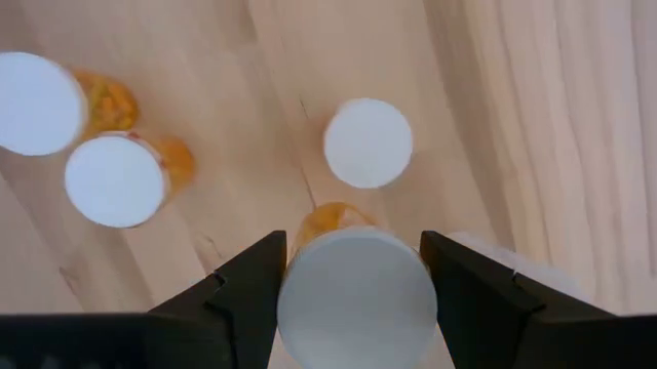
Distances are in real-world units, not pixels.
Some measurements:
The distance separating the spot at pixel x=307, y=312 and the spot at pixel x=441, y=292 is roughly 3.7 cm.
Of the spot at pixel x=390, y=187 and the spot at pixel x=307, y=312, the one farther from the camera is the spot at pixel x=390, y=187.
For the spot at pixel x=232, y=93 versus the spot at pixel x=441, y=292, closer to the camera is the spot at pixel x=441, y=292.
